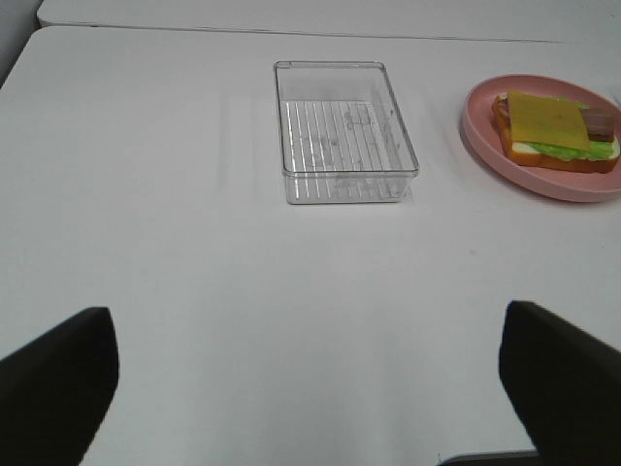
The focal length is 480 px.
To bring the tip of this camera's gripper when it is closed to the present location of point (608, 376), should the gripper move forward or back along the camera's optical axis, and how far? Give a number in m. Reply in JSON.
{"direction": "back", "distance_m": 0.037}

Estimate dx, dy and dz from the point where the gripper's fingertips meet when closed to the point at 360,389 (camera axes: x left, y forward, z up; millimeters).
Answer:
(-40, 245, -104)

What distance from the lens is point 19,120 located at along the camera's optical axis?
535 mm

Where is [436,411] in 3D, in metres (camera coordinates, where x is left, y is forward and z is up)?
(-0.095, 0.360, -0.149)

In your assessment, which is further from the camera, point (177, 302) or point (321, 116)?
point (321, 116)

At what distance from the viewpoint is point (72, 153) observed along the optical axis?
0.508m

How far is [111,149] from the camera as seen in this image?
516 millimetres

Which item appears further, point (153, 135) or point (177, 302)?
point (153, 135)

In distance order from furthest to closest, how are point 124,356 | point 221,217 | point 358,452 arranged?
1. point 221,217
2. point 124,356
3. point 358,452

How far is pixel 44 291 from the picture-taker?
1.314ft

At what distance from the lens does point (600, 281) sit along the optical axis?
1.476 ft

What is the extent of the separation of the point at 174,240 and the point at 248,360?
0.453ft

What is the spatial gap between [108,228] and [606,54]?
0.737 m

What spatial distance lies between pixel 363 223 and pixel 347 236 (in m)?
0.024

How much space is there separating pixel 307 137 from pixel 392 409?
0.309 meters

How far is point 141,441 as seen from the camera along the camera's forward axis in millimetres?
331

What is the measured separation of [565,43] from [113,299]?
728 millimetres

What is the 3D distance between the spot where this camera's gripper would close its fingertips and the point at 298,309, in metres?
0.291

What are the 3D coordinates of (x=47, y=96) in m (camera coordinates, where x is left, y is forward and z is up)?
(0.306, 0.566, 0.135)

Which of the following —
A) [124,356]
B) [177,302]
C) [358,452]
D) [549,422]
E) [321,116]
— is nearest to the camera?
[549,422]

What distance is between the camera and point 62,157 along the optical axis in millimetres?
503

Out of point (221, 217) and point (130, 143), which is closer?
point (221, 217)

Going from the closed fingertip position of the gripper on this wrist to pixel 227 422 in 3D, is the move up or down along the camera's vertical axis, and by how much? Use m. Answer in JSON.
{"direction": "down", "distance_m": 0.118}

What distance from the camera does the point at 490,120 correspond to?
1.936 ft

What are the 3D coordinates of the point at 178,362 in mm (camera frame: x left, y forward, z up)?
(100, 369, -116)

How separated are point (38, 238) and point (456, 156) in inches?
17.20

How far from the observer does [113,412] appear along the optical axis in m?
0.343
